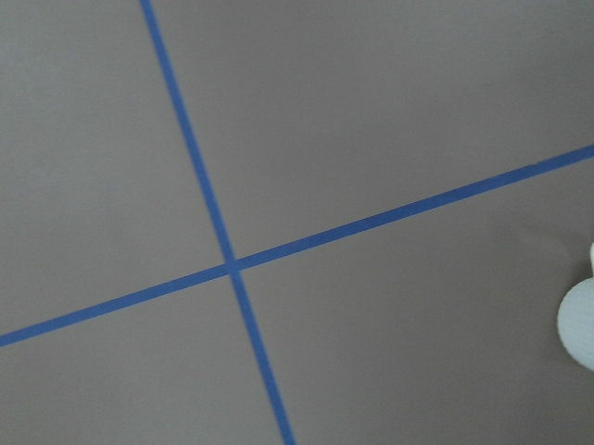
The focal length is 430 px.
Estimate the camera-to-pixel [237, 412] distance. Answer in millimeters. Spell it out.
Three hundred sixty-seven millimetres

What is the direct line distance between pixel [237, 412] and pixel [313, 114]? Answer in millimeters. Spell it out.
Two hundred sixty-four millimetres

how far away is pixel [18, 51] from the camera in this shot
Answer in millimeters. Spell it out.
Four hundred eight millimetres

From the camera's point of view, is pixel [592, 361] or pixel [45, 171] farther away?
Pixel [45, 171]

